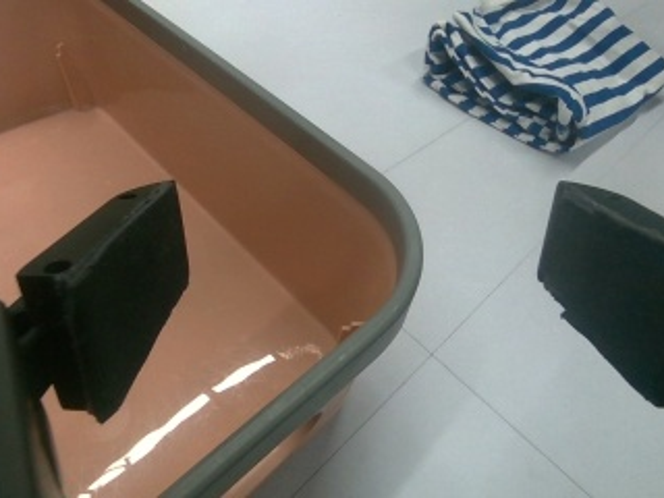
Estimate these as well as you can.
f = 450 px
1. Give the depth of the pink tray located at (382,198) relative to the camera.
Estimated at 12.9 centimeters.
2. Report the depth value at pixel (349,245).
15.4 centimeters.
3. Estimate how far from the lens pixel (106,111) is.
27.0 centimeters.
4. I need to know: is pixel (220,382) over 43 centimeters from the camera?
no
